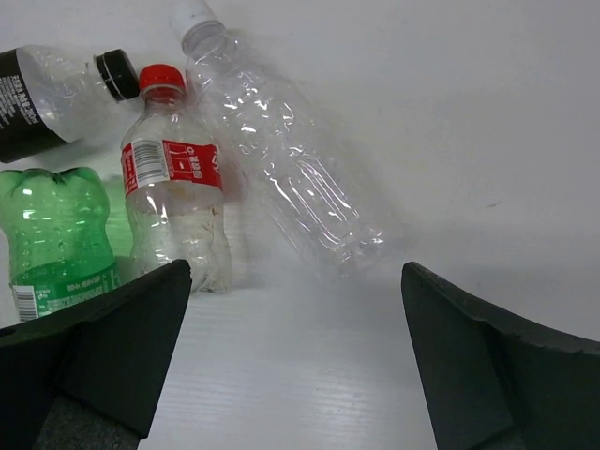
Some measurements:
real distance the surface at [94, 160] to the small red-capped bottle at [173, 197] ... 10.3 centimeters
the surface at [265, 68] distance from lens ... 27.7 centimeters
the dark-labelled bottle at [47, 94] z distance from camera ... 22.6 centimeters
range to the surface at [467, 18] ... 28.0 centimeters
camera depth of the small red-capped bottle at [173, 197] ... 21.7 centimeters
